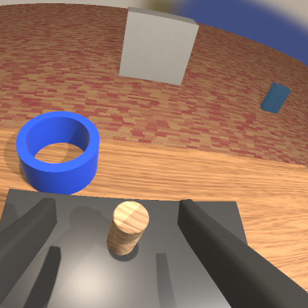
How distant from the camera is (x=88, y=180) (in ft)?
0.850

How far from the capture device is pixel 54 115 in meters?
0.264

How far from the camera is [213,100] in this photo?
1.898 meters

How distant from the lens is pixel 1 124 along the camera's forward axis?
3.819 ft

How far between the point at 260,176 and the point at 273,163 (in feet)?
0.198

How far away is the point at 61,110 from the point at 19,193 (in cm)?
131.1

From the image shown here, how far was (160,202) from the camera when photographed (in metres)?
0.226

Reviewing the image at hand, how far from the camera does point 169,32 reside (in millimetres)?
1553

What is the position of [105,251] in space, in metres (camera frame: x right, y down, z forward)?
(-0.039, 0.084, 0.178)

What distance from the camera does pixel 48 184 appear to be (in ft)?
0.738

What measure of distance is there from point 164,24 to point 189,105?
0.649 meters

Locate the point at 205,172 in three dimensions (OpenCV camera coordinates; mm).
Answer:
(77, 27, 328)

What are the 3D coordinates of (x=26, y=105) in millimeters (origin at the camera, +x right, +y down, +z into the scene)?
(-837, -327, 1322)

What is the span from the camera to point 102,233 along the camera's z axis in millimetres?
188

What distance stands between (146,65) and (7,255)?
1850mm

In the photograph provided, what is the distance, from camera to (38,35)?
2151mm
